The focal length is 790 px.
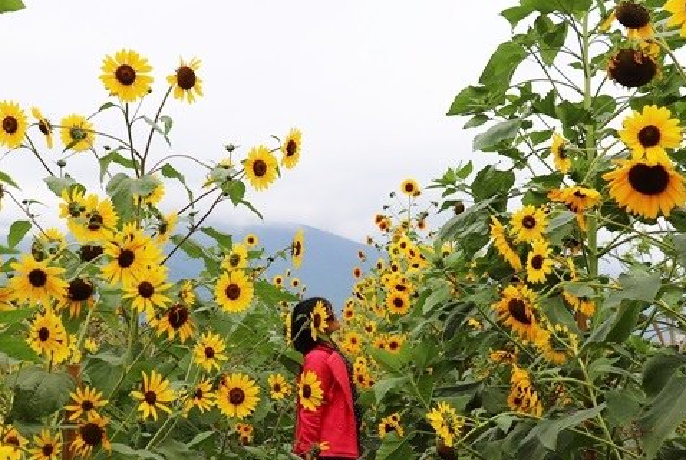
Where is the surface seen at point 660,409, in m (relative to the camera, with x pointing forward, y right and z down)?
(1.61, 0.66, 0.37)

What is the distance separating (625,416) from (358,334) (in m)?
4.88

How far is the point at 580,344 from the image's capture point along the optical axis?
242 cm

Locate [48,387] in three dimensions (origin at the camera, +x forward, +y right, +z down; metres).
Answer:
(1.87, -0.70, 0.37)

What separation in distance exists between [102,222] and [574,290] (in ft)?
4.02

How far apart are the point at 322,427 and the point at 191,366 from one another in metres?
1.98

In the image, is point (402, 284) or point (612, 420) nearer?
point (612, 420)

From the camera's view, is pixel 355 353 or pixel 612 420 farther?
pixel 355 353

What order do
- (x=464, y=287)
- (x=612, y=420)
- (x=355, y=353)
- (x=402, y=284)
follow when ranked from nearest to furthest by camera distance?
(x=612, y=420)
(x=464, y=287)
(x=402, y=284)
(x=355, y=353)

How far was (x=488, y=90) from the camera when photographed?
8.97 feet

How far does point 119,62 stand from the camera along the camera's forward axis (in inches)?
99.7

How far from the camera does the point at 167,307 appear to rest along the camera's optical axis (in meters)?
2.16

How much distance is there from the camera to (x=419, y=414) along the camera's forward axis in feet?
11.7

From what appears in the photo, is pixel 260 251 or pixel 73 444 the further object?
pixel 260 251

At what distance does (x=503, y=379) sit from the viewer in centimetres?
330

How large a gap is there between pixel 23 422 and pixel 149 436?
1136mm

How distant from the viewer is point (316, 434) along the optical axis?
14.0 ft

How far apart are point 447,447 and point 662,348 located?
0.82 meters

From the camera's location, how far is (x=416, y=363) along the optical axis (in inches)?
119

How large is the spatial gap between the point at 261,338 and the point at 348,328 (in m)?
4.03

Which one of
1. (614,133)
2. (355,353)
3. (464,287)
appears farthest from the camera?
(355,353)

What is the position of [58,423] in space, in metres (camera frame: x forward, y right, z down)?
(2.15, -0.78, 0.53)

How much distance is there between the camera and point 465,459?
2.92 m
